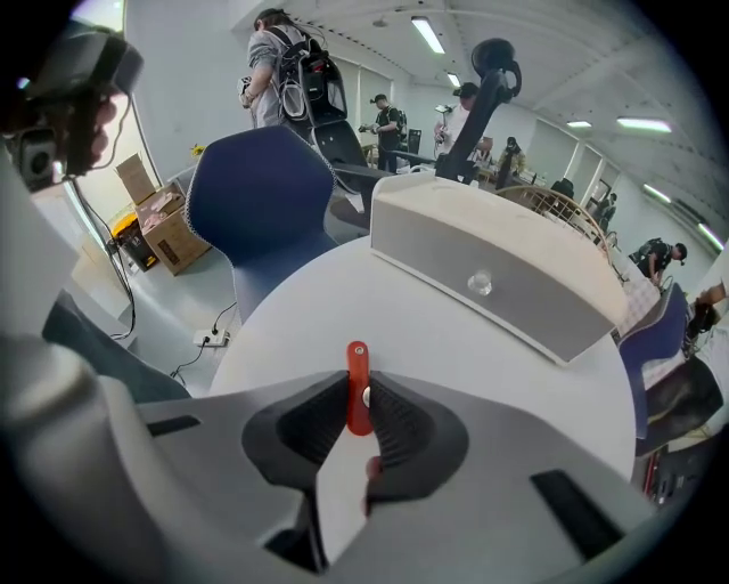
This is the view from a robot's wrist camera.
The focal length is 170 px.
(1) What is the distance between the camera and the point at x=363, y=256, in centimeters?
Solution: about 19.7cm
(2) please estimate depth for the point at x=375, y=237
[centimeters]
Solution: about 17.9cm
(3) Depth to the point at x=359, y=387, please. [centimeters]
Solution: about 9.8cm
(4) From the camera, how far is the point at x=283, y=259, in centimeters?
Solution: about 54.9cm
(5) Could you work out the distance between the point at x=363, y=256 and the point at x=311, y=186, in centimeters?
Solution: about 44.3cm
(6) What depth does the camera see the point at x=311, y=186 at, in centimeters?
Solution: about 49.0cm
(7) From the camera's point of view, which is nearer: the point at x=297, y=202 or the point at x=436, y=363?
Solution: the point at x=436, y=363
